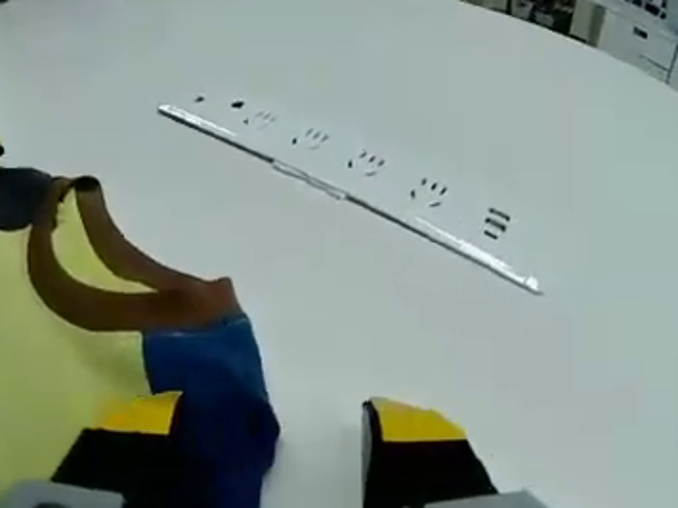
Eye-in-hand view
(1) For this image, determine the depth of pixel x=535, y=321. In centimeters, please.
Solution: approximately 17.7 cm
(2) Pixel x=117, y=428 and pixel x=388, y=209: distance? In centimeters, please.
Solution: approximately 17.5 cm
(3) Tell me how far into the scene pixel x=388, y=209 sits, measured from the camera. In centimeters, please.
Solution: approximately 22.2 cm
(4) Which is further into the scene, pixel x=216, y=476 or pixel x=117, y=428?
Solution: pixel x=216, y=476
